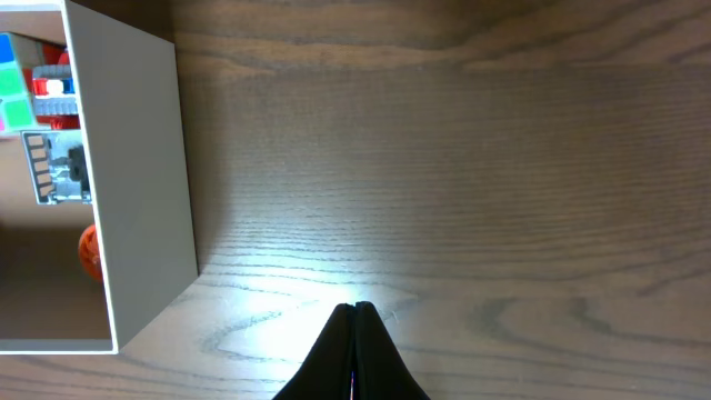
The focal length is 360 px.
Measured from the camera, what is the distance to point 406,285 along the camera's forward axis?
0.971 feet

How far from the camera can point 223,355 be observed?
316mm

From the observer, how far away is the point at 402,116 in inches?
10.60

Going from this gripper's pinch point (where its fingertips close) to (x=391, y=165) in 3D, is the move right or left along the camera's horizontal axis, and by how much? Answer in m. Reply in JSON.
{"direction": "right", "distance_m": 0.030}

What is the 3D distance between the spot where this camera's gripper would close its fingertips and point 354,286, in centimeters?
20.6

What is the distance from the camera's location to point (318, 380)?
0.061 m

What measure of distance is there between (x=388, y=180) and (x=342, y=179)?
0.035 metres

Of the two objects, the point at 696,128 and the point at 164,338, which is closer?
the point at 696,128

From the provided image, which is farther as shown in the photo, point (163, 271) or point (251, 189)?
point (251, 189)

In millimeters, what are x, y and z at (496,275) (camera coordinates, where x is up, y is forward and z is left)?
(-62, 291, -116)

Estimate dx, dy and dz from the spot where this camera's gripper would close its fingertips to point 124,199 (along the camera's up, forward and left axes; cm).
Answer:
(3.4, 11.4, 13.2)

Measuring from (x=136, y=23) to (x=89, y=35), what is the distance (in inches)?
3.65

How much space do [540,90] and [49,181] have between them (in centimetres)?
35.2

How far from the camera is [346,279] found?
297 millimetres

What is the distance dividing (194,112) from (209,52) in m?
0.046

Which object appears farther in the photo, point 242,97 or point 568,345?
point 568,345

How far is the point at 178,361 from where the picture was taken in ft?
1.046

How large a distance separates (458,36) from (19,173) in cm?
36.0

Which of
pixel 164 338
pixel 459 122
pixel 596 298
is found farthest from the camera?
pixel 164 338

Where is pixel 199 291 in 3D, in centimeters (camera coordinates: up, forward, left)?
(-7.9, 30.4, 12.9)

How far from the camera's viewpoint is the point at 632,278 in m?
0.286

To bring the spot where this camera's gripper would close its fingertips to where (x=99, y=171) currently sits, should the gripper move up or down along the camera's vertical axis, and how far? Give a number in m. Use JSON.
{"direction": "up", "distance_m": 0.049}

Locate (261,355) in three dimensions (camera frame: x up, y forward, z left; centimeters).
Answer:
(-13.7, 31.4, 7.9)

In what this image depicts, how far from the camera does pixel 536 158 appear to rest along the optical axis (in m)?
0.271

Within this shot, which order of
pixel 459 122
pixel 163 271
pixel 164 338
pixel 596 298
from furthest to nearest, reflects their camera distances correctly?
pixel 164 338
pixel 596 298
pixel 459 122
pixel 163 271

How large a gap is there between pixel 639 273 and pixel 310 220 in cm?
26.7

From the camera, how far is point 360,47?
26.1 cm
